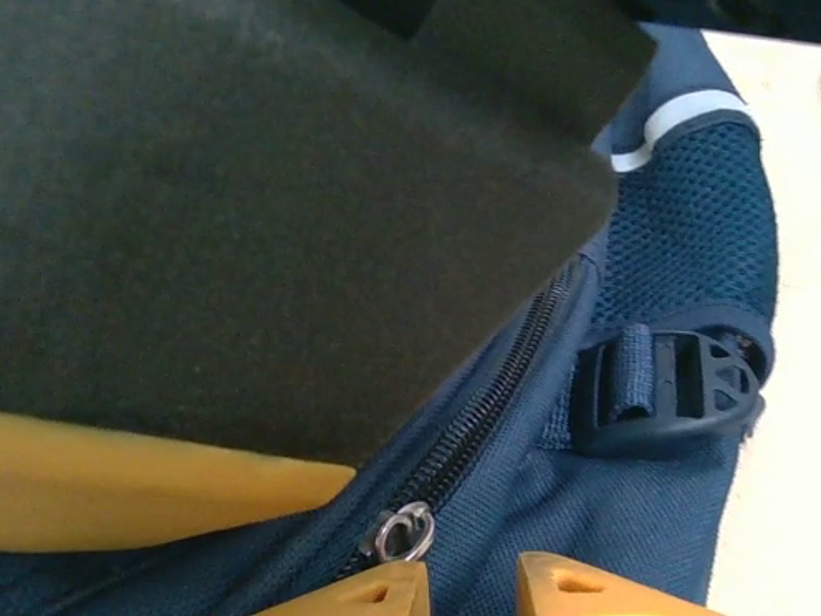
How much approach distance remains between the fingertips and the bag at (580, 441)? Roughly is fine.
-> 2 inches.
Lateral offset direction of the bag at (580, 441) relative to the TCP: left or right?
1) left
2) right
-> 2) right
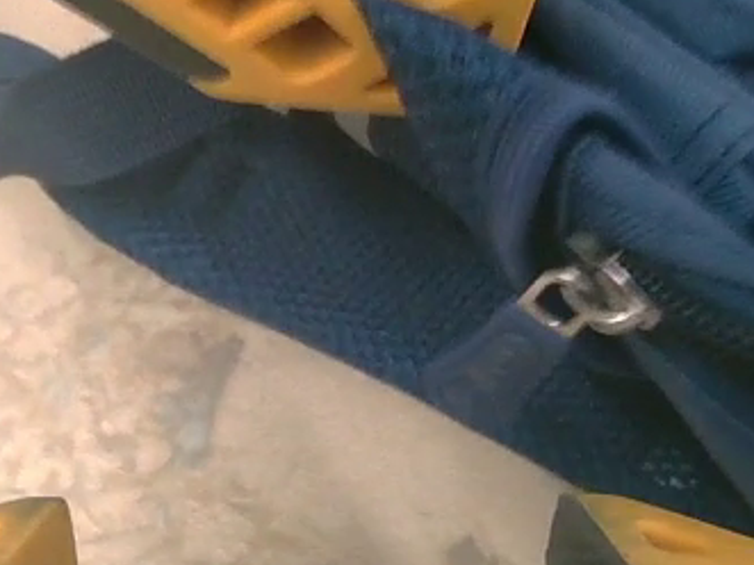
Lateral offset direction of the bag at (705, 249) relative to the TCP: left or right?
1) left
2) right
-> 2) right
